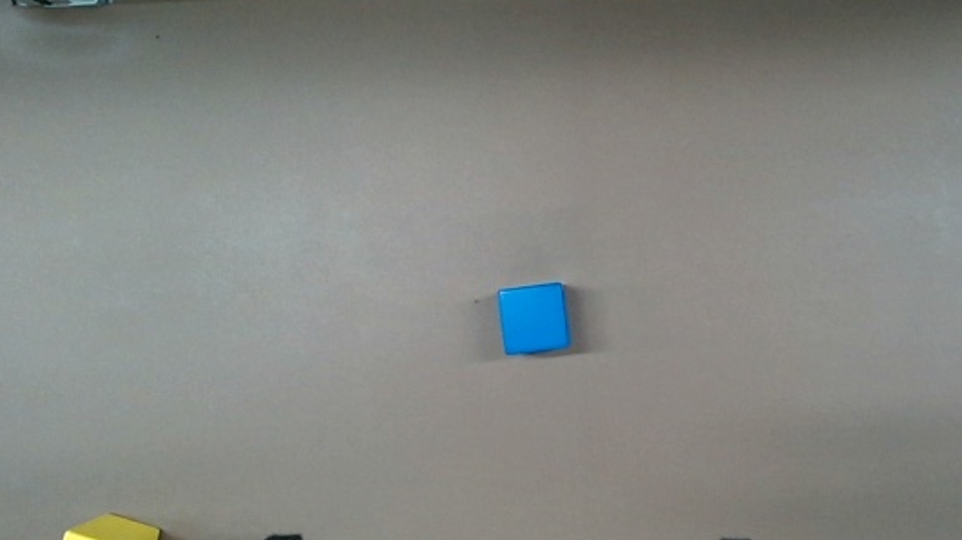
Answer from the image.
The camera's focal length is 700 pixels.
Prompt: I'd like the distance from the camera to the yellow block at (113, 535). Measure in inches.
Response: Around 22.0 in.

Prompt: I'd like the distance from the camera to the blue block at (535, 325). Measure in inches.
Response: Around 20.8 in.

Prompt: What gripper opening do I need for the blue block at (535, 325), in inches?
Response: Looks like 1.9 in.

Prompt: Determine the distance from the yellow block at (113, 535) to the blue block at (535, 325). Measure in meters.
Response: Approximately 0.383 m.

